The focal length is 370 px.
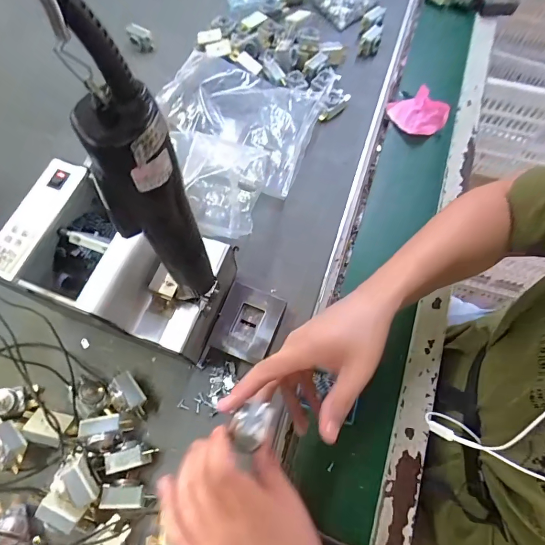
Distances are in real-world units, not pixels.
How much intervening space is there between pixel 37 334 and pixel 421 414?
456 millimetres

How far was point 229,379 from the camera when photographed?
1.353 ft

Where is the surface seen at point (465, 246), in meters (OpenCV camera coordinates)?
(0.195, -0.026, 0.373)

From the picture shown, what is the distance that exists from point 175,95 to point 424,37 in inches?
21.91

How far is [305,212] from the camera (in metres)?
0.503

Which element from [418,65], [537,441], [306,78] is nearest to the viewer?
[537,441]

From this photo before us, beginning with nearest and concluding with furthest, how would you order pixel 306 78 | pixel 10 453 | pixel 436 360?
1. pixel 10 453
2. pixel 436 360
3. pixel 306 78

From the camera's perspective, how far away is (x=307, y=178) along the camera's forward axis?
0.510m

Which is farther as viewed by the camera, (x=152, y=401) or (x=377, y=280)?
(x=152, y=401)

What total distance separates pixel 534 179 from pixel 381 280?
18.9cm

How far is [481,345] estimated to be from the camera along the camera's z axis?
465mm

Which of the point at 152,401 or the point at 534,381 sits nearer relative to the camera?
the point at 534,381

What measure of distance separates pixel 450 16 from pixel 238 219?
0.663 metres

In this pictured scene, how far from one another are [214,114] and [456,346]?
0.457 metres

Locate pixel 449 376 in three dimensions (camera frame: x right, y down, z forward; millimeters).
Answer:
(219, 128, 457)

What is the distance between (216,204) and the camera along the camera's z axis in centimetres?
50.0

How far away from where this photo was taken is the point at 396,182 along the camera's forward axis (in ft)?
1.899

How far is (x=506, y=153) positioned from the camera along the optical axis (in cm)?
100.6

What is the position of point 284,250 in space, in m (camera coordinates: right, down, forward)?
(0.016, -0.029, 0.489)

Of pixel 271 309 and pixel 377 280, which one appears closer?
pixel 377 280

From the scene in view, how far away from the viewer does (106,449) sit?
1.212 ft

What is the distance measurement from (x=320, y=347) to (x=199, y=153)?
0.314m

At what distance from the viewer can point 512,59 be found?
55.24 inches
